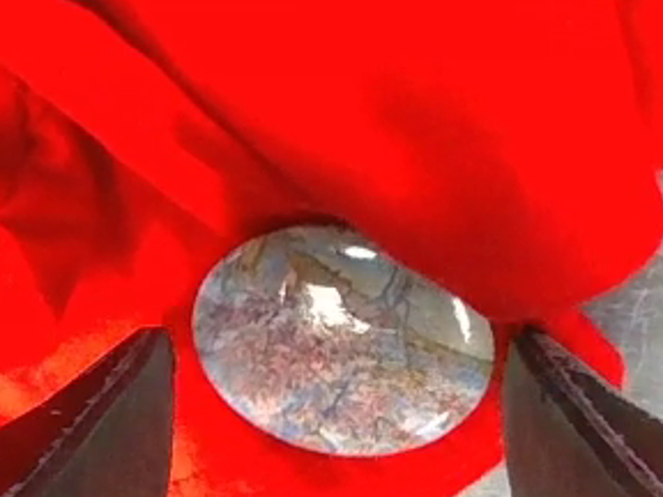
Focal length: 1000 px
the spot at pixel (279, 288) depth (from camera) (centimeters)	14.1
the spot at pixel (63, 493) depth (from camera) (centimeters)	9.0
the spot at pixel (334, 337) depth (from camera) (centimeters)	14.3
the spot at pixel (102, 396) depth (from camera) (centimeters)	11.3
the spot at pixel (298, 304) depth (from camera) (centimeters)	14.1
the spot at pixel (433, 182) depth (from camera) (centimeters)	10.4
